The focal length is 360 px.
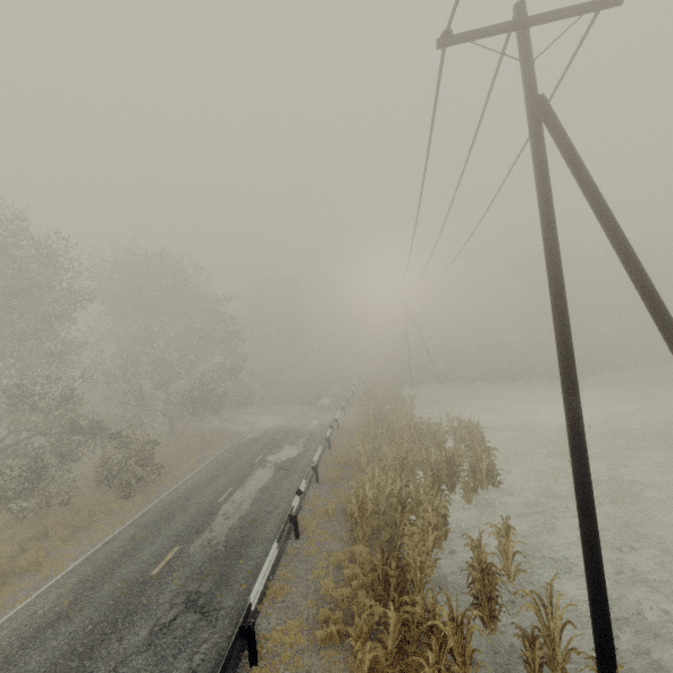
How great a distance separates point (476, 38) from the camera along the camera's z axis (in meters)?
6.36

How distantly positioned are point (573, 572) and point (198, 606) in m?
10.3

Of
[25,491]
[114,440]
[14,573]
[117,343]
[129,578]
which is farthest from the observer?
[117,343]

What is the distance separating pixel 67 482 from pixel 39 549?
3.80m

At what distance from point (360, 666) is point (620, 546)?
9.20 metres

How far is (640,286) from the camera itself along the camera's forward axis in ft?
20.0

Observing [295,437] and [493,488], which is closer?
[493,488]

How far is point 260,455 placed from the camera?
22.8m

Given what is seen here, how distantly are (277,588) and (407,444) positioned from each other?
9508 mm

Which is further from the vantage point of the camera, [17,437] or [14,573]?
[17,437]

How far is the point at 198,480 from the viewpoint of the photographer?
19747mm

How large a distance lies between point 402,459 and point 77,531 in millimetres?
14518

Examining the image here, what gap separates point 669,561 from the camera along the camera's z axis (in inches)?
417

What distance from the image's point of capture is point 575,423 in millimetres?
6227

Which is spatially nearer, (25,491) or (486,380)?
(25,491)

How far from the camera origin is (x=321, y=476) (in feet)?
61.9

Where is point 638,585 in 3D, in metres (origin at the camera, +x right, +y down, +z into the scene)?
(7.75, 6.39, 9.80)

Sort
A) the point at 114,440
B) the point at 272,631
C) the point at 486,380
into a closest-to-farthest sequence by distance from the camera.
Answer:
the point at 272,631, the point at 114,440, the point at 486,380

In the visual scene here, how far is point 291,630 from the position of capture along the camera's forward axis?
878 centimetres
